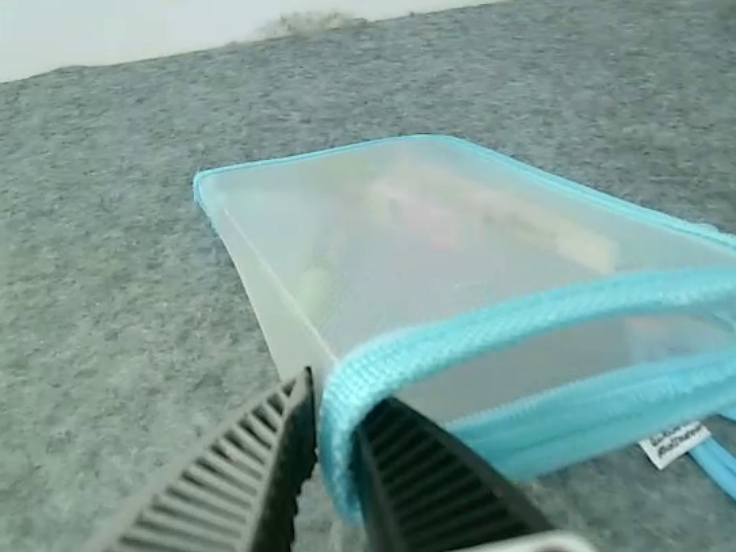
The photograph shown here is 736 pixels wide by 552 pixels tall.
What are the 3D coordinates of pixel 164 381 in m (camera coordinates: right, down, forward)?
(-0.076, 0.040, 0.232)

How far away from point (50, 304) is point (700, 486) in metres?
0.256

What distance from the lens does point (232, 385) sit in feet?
0.749

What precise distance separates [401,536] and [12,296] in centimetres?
24.4

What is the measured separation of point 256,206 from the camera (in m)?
0.272

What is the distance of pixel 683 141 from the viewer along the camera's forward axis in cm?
31.2

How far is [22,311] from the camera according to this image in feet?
0.862

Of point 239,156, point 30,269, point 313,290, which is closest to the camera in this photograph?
point 313,290

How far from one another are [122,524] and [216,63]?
0.358m

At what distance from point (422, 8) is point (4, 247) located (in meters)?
0.297

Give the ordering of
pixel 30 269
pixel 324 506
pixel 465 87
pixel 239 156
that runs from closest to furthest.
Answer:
pixel 324 506 < pixel 30 269 < pixel 239 156 < pixel 465 87

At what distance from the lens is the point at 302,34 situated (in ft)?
1.349

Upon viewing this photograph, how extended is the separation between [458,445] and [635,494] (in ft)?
0.395

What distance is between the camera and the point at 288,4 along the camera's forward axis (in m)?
0.399

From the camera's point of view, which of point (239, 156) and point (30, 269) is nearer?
point (30, 269)

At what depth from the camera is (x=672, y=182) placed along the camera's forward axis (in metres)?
0.293

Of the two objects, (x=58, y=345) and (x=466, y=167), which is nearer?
(x=58, y=345)

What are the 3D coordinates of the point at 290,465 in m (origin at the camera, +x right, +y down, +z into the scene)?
(-0.013, 0.032, 0.105)

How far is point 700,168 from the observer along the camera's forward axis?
29.8cm

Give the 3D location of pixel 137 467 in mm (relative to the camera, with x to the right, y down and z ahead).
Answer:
(-78, 65, 210)

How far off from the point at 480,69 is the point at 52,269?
259 mm

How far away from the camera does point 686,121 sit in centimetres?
32.3

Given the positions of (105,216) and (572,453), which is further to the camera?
(105,216)
